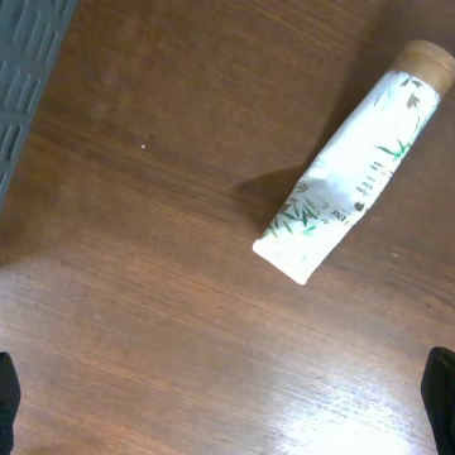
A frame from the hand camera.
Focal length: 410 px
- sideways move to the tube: Right: 3.8 inches
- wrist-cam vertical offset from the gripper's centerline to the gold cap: Up: 2.0 inches
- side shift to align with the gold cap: Right: 6.0 inches
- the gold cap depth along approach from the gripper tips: 10.1 inches
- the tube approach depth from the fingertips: 9.7 inches
